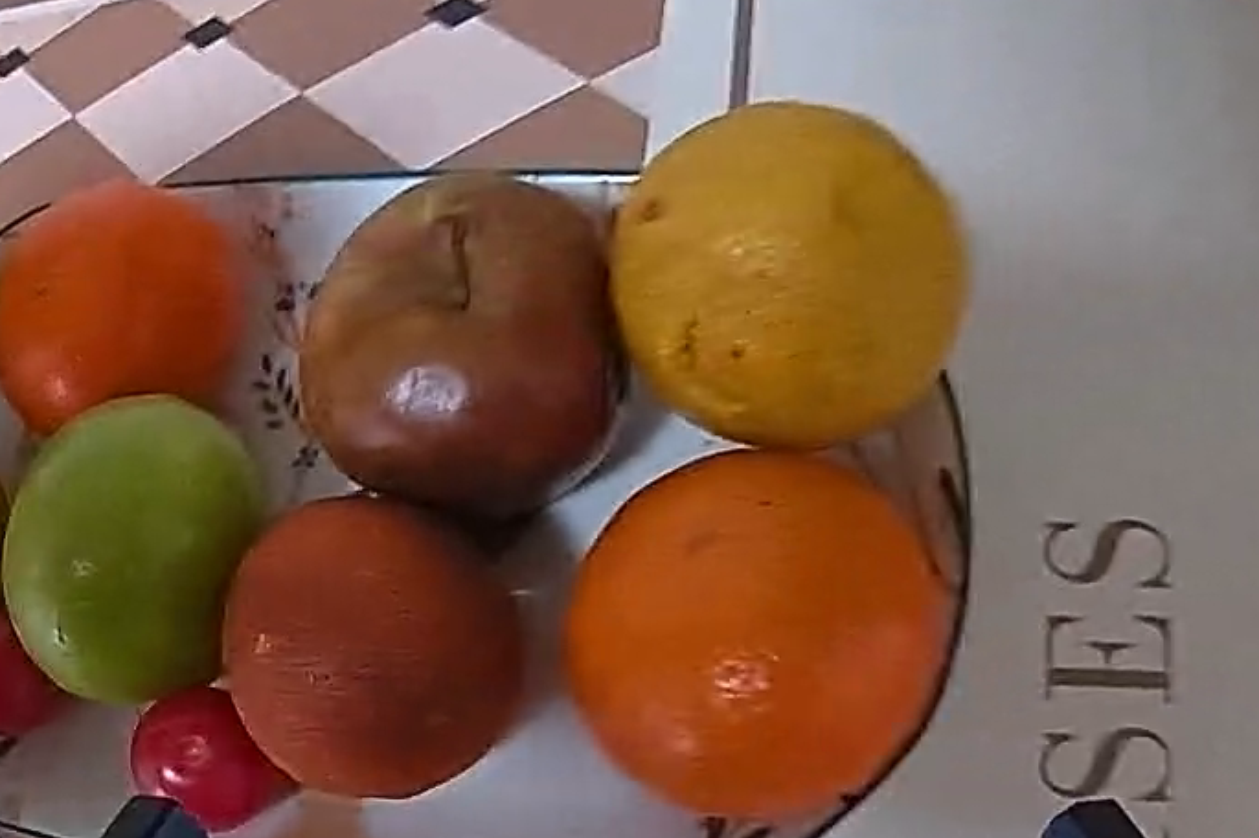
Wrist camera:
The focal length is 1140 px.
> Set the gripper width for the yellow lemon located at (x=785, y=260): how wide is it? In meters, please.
0.059 meters
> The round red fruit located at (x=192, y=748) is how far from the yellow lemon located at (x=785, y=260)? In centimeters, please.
13.5 centimeters
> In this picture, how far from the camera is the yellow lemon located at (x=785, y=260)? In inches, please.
6.8 inches
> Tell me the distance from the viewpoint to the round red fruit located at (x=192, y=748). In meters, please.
0.195 meters
